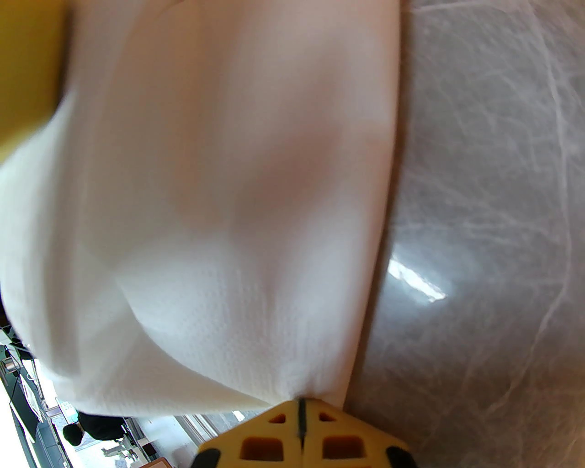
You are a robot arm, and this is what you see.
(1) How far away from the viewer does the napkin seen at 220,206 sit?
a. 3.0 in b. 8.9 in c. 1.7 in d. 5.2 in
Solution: a
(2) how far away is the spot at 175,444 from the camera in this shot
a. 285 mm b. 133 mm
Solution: a
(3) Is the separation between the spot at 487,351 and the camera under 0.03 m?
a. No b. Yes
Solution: a
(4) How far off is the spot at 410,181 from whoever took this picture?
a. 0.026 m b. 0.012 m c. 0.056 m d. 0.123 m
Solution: c
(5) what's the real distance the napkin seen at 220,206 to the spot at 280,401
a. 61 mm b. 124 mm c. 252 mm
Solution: a
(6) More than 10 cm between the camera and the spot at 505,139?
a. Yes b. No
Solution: b
